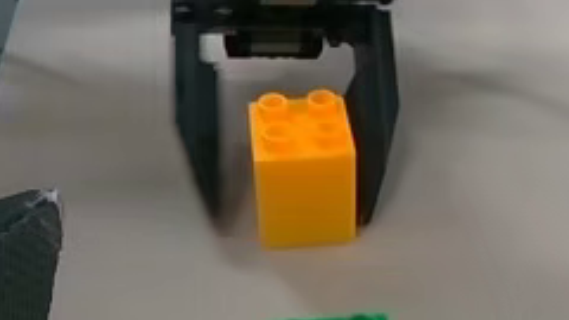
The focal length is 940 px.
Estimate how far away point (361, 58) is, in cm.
31.3
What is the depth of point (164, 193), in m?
0.319
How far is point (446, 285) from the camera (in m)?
0.280
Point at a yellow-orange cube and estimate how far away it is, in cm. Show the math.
Location: (299, 136)
Edge pixels: (298, 100), (311, 244)
Size in the image = √((311 − 298)² + (244 − 100)²) = 145 px
True size ≈ 4.5 cm
Distance = focal length × true size / size in the image = 940 × 4.5 / 145 = 29.2 cm
